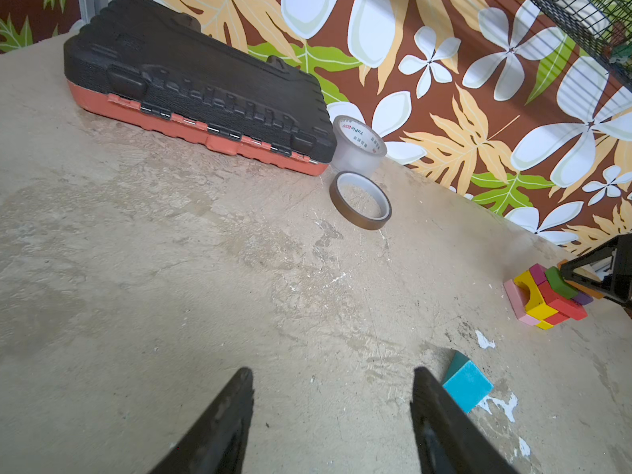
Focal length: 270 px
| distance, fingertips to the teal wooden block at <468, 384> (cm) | 21.5 |
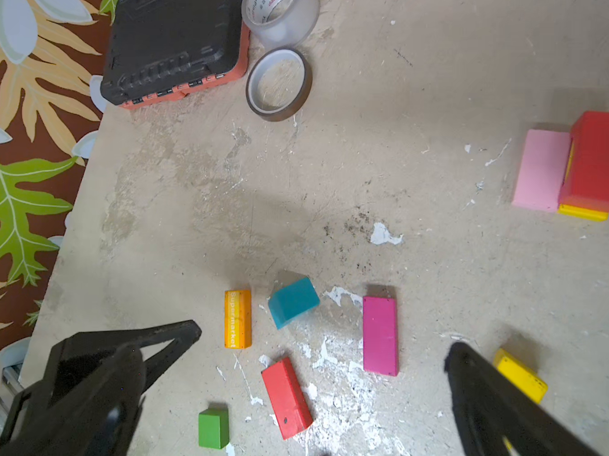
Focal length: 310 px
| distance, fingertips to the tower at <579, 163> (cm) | 24.4 |
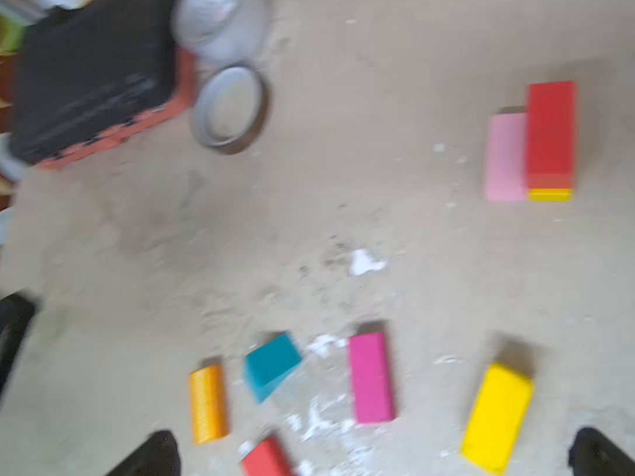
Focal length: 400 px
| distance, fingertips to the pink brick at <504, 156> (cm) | 24.9 |
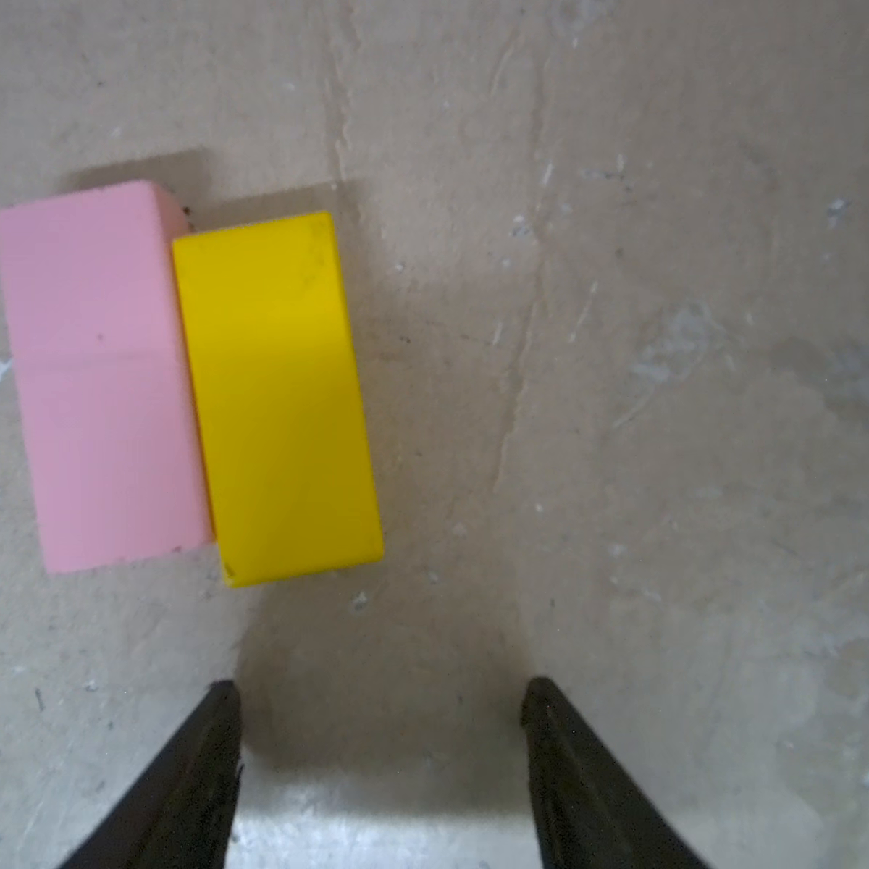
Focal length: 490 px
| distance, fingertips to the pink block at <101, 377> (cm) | 7.7 |
